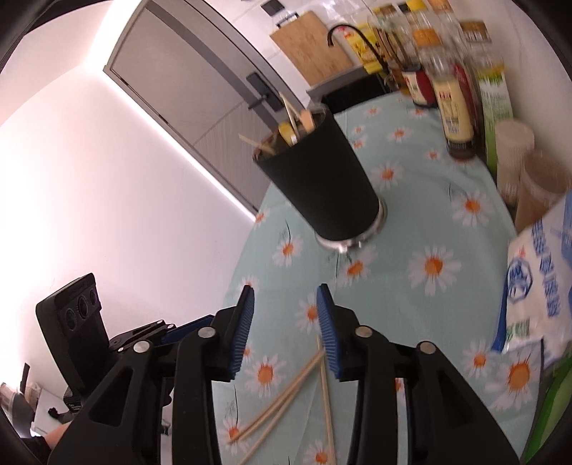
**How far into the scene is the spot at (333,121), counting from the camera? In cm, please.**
Roughly 20.8 cm from the viewpoint.

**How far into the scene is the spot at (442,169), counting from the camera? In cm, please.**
Roughly 25.5 cm from the viewpoint.

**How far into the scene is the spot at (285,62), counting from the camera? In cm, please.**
Roughly 86.0 cm from the viewpoint.

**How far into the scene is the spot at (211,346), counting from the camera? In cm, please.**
Roughly 7.1 cm from the viewpoint.

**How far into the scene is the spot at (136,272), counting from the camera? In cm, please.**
Roughly 115.7 cm from the viewpoint.

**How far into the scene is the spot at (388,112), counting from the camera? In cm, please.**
Roughly 44.3 cm from the viewpoint.

